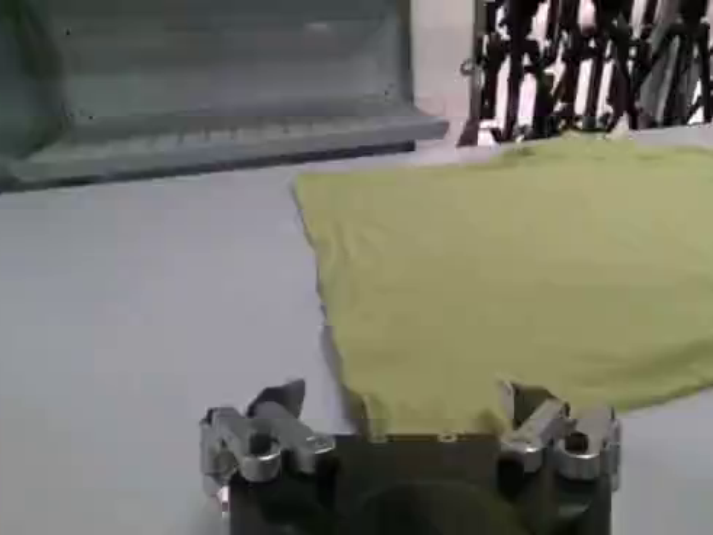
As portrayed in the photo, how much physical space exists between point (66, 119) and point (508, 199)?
1204 millimetres

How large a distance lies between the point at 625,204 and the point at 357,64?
1.046 meters

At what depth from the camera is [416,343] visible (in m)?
0.274

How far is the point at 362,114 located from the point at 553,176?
2.458 ft

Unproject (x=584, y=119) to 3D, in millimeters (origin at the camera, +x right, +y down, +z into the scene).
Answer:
(633, -408, 1303)

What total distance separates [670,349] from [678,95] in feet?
4.726

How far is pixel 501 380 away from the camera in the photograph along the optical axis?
243mm

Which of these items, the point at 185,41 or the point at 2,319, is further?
the point at 185,41

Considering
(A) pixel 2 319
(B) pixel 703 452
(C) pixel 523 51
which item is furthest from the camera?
(C) pixel 523 51

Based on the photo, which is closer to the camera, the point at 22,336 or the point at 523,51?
the point at 22,336

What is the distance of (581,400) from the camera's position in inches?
8.91

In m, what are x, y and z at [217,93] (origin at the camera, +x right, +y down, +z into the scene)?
(-0.369, -0.461, 1.290)

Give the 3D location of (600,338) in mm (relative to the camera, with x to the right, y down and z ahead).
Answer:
(140, 40, 268)

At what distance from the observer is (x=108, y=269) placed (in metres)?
0.384

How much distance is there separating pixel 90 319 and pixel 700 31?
64.07 inches

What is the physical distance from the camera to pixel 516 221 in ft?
1.374

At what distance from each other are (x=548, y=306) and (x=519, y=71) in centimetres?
107.3

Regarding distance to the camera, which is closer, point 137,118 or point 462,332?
point 462,332

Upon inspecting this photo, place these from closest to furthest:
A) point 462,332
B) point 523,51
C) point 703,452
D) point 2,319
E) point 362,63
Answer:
point 703,452, point 462,332, point 2,319, point 523,51, point 362,63

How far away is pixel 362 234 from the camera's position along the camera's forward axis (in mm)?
412

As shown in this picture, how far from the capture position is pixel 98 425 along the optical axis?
233 millimetres

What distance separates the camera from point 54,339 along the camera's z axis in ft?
0.990

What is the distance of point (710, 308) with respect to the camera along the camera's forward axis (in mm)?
286
